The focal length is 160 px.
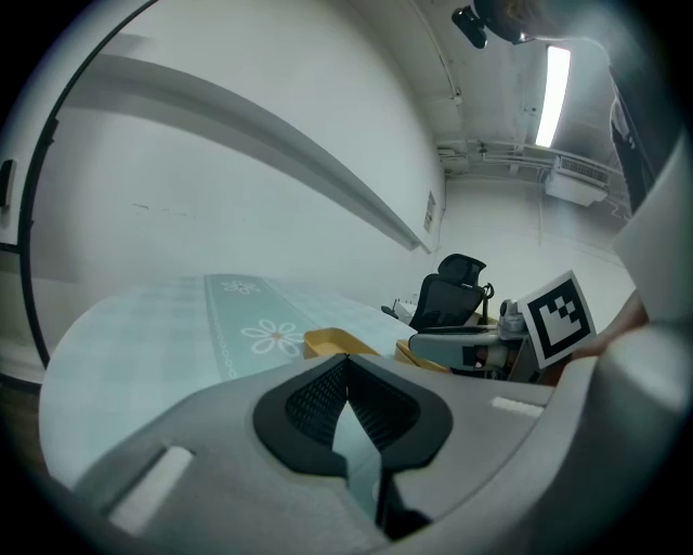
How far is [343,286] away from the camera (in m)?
1.386

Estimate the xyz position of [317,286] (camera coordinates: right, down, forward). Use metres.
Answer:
(-0.199, 0.095, 1.173)

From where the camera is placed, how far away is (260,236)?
784 millimetres

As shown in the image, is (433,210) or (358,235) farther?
(433,210)

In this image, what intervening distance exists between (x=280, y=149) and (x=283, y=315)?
84.4 centimetres

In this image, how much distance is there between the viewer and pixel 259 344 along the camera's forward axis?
0.305m

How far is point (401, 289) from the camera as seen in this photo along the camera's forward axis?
2.448 metres

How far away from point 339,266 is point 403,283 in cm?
150.8

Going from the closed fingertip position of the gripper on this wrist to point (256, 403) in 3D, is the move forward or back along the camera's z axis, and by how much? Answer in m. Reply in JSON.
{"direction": "back", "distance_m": 0.065}

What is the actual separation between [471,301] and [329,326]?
1.020m

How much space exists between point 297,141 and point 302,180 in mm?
224

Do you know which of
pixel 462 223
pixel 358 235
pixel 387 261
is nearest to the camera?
pixel 358 235

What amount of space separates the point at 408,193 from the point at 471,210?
73.66 inches

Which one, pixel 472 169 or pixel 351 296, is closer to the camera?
pixel 351 296

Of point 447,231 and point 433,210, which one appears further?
point 447,231

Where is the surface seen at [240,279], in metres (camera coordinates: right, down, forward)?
(-0.493, 0.026, 0.698)

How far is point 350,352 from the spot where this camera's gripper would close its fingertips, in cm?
27.6

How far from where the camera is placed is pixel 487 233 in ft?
7.391

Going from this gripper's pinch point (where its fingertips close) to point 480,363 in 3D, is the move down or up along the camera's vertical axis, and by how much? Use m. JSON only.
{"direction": "down", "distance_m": 0.037}

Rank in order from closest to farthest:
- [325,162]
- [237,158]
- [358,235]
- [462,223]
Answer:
[237,158] < [325,162] < [358,235] < [462,223]

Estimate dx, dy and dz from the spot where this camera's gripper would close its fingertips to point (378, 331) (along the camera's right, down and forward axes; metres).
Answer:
(0.108, 0.147, 0.436)

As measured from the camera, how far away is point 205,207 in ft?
1.808

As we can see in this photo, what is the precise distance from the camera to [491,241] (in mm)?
2212

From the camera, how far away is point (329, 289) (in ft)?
4.175

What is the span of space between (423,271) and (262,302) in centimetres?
315.9

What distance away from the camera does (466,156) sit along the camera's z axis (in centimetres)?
199.7

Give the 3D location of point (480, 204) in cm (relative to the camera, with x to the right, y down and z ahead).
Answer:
(245.4, -126.2, 234.2)
